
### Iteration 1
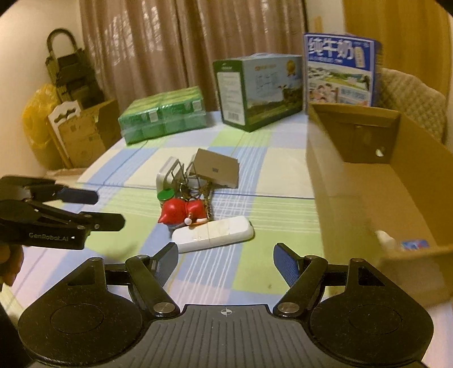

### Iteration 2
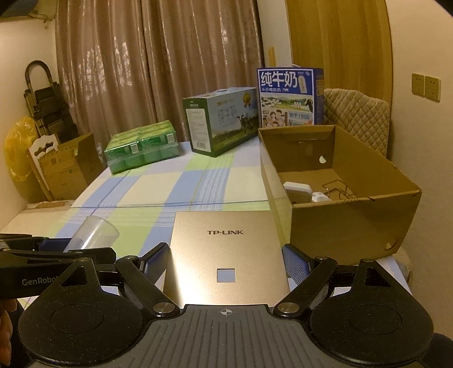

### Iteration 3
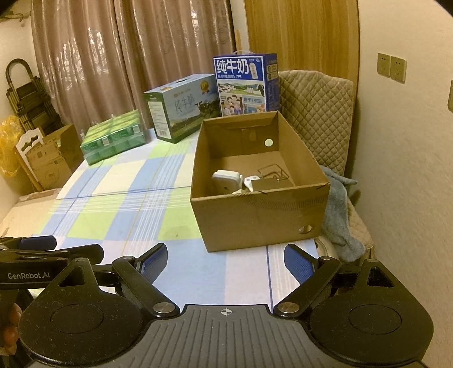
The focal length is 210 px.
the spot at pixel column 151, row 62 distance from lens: 135 cm
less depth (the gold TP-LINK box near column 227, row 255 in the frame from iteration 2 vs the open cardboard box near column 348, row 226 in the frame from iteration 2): The gold TP-LINK box
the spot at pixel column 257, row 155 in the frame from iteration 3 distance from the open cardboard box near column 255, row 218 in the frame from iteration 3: 33 cm
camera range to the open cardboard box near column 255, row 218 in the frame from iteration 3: 33 cm
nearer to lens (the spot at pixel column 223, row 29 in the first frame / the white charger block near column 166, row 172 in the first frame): The white charger block near column 166, row 172 in the first frame
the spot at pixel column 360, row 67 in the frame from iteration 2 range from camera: 63 cm
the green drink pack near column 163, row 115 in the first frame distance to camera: 57 cm
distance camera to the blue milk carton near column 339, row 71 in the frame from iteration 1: 45 cm
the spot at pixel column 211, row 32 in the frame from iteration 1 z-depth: 115 cm
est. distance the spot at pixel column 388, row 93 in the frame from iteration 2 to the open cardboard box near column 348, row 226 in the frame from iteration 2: 88 cm
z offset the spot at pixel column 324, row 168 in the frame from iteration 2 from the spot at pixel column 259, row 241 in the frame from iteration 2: 40 cm
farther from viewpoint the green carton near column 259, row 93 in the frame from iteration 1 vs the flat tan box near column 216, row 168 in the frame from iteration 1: The green carton
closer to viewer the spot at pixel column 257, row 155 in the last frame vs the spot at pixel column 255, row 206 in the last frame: The spot at pixel column 255, row 206 in the last frame
